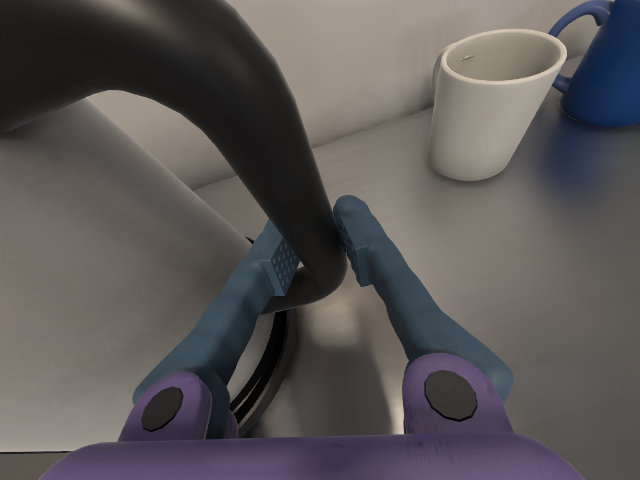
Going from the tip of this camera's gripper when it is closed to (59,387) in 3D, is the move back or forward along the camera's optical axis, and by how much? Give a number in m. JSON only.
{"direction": "back", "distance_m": 0.054}

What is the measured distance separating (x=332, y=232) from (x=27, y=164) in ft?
0.29

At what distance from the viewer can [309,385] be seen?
18.1 centimetres

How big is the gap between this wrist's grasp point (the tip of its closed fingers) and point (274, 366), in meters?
0.10

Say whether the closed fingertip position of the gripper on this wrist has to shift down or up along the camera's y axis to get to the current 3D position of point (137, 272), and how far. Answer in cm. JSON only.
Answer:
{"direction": "down", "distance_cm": 2.0}

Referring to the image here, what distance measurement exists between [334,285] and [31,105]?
0.12m

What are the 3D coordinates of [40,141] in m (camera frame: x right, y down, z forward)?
(-0.076, -0.027, 0.069)

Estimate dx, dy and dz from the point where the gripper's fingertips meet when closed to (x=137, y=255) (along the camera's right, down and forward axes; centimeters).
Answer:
(-6.6, 1.4, -4.5)

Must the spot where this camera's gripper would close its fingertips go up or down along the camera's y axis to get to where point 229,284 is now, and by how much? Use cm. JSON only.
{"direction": "down", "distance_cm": 2.5}

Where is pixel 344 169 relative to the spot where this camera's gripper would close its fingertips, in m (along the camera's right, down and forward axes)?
(0.028, -0.073, 0.157)

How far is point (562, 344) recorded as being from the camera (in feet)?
0.54

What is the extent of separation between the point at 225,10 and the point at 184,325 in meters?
0.11

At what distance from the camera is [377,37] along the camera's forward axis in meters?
0.25

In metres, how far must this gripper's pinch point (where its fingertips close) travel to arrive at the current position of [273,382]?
0.11

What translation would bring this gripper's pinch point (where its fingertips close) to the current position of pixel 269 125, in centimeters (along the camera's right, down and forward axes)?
(-1.2, -1.8, -7.8)

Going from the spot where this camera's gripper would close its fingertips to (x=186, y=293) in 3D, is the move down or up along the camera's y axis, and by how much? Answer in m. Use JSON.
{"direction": "down", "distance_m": 0.031}

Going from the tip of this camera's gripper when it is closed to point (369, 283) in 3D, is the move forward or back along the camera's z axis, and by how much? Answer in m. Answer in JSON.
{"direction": "back", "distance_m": 0.029}

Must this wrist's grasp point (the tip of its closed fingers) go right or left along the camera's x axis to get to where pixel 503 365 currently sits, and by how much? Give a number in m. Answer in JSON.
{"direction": "right", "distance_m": 0.039}

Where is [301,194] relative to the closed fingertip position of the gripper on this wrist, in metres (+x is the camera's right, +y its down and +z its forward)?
(-0.006, -0.005, -0.059)

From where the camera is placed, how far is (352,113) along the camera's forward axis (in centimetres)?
30.7
